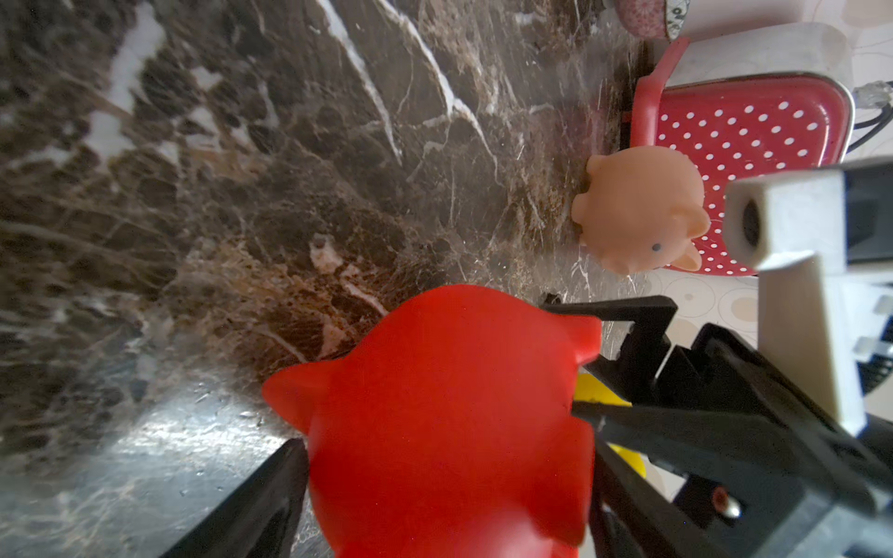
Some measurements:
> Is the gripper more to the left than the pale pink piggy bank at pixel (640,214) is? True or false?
true
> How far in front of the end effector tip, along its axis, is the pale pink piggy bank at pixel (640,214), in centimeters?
About 21.0 centimeters, forward only.
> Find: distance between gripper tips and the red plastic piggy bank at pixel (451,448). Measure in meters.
My estimate: 0.018 meters.
